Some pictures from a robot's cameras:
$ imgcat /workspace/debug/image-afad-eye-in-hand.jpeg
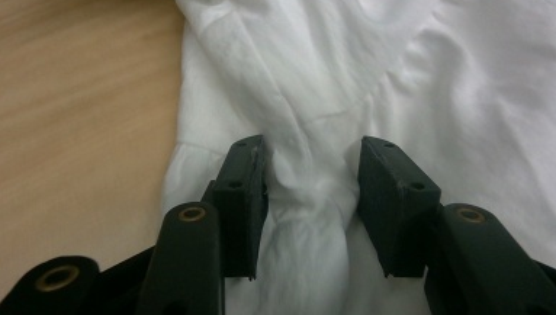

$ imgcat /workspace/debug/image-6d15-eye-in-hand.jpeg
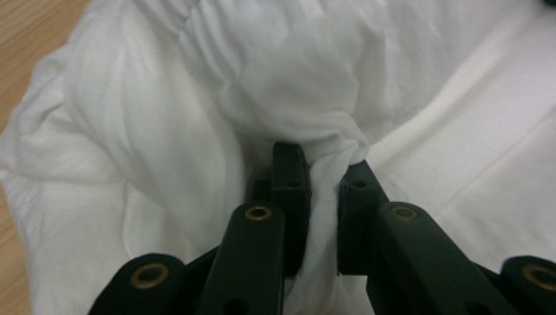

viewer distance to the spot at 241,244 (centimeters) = 6
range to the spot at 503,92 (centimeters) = 12
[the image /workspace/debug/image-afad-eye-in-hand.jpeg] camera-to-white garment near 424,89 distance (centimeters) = 13
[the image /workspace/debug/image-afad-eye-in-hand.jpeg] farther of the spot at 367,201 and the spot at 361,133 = spot at 361,133
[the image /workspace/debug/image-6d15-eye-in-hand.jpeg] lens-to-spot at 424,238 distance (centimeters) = 6
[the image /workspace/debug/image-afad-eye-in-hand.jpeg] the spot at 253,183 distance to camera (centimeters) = 8
